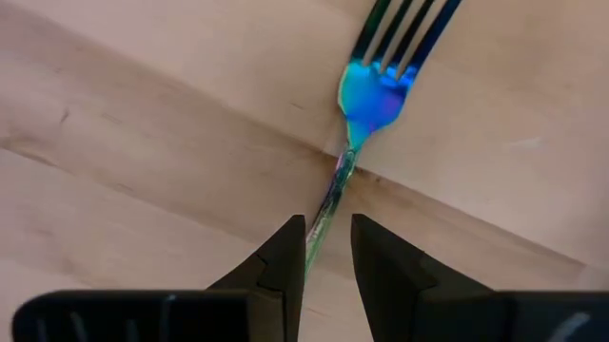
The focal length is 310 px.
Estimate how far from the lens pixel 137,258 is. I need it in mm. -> Estimated at 124 mm.
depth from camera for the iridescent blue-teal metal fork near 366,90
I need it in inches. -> 4.2 in or so.
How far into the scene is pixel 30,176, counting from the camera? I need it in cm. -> About 11.5 cm from the camera.
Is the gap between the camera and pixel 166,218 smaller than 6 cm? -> No.
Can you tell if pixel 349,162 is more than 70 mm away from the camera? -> Yes.
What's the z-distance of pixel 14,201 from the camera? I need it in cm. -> That's 11.7 cm.
